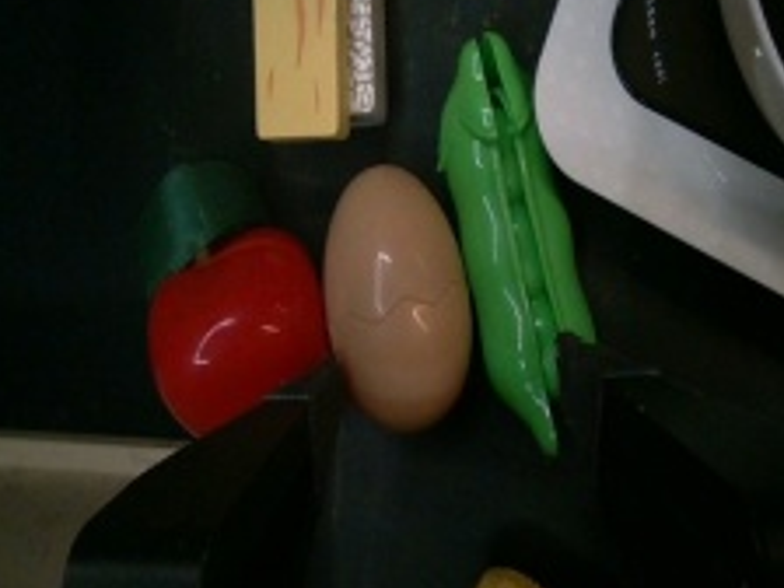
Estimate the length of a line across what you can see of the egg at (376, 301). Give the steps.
Physical size ≈ 3.9 cm
Opposite edges: (328, 310), (466, 287)
Size in the image = √((466 - 328)² + (310 - 287)²) = 140 px
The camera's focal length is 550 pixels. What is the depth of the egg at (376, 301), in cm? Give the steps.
Depth = focal length × physical size / size in the image = 550 × 3.9 / 140 = 15.3 cm
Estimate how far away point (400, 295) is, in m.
0.146
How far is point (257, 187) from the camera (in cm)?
19.5
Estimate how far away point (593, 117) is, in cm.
14.9
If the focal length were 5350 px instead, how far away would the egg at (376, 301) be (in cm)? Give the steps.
Depth = focal length × physical size / size in the image = 5350 × 3.9 / 140 = 149.0 cm
